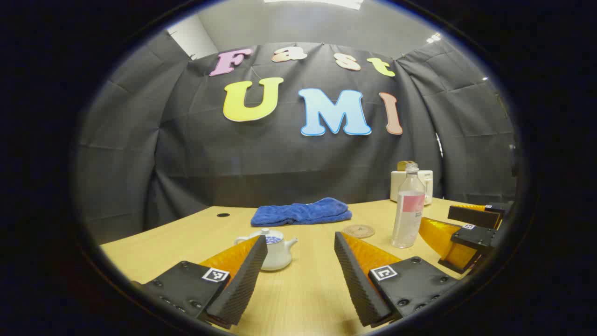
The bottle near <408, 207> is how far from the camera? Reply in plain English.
The camera is separated from the bottle near <408, 207> by 234 mm.
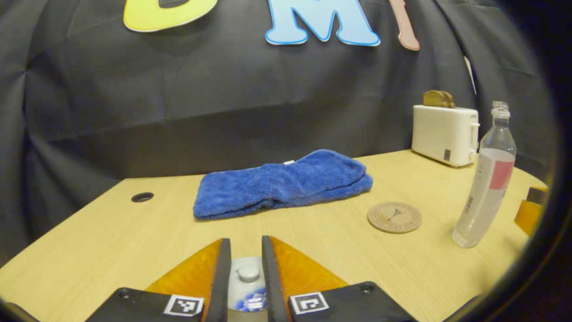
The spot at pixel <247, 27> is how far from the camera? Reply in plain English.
The camera is separated from the spot at pixel <247, 27> by 481 mm.
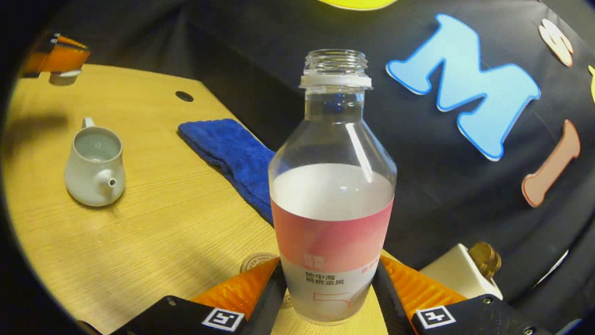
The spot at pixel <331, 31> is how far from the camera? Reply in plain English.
The camera is separated from the spot at pixel <331, 31> by 468 mm.
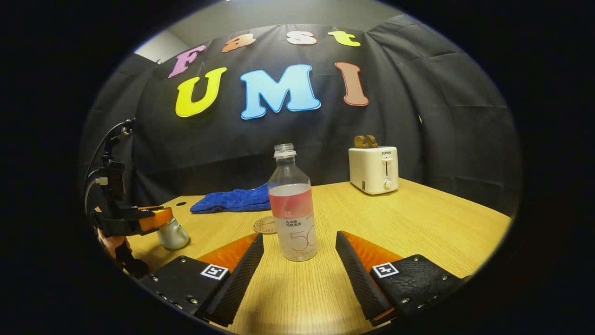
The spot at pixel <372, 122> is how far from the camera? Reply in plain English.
The camera is separated from the spot at pixel <372, 122> by 611 mm.
